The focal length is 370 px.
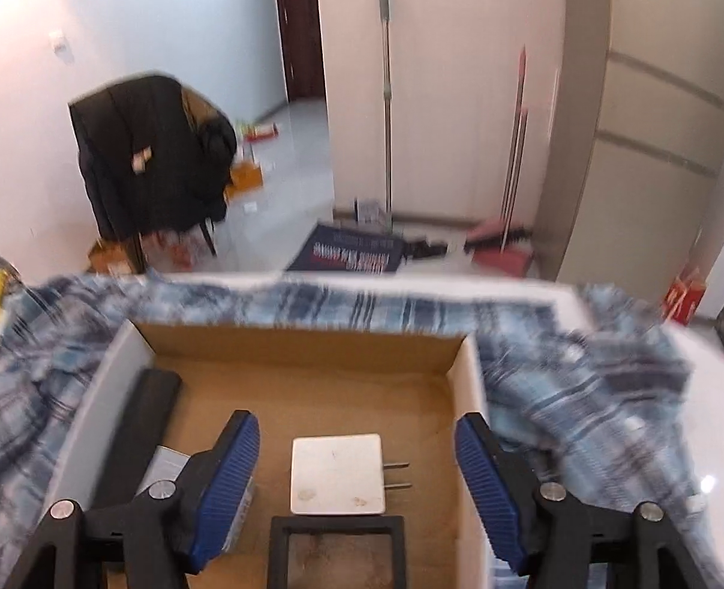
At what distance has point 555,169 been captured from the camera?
4.116 ft

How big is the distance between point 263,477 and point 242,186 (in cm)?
212.0

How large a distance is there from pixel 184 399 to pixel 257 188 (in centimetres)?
212.4

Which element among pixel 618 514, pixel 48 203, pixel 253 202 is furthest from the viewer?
pixel 253 202

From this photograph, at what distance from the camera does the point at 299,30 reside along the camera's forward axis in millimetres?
3304

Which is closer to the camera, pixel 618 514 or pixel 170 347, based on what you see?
pixel 618 514

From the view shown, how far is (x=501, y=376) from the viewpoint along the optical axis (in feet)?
0.74

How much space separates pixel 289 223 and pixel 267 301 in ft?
5.29

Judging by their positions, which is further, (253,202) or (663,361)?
(253,202)

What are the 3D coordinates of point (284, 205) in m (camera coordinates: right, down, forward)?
(-0.434, -0.506, 2.001)

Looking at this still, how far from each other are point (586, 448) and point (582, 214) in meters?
1.09

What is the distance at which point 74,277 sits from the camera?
344 millimetres

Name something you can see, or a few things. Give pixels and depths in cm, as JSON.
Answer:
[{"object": "cardboard box", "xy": [466, 401], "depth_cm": 19.8}]

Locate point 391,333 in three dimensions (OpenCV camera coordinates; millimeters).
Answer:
(18, 23, 222)

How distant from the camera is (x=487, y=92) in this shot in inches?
48.87

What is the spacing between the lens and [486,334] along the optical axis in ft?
0.86

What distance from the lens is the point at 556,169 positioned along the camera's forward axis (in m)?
1.23

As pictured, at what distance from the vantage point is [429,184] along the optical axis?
5.143ft
